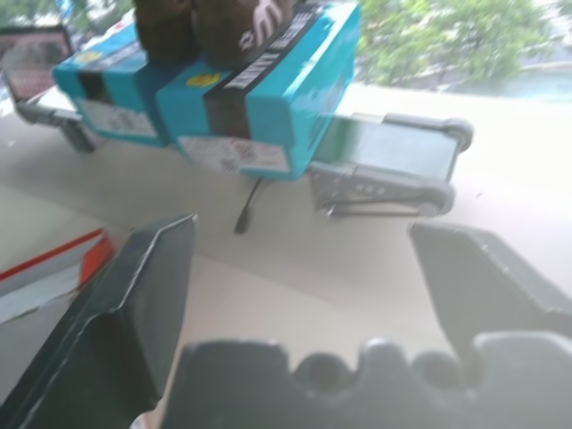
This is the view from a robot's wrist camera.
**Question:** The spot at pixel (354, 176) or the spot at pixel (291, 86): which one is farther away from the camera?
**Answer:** The spot at pixel (354, 176)

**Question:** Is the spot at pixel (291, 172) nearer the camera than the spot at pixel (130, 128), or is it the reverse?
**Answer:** The spot at pixel (291, 172)

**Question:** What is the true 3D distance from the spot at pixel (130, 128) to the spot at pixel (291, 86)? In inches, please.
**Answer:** 6 inches

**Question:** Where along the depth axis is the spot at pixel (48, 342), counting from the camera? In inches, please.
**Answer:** 2 inches

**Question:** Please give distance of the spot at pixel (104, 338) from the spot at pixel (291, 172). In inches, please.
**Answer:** 9 inches

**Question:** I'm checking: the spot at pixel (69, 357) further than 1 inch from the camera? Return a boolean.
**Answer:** True

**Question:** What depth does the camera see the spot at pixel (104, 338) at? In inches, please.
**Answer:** 2 inches

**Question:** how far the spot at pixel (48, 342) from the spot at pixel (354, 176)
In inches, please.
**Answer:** 10 inches

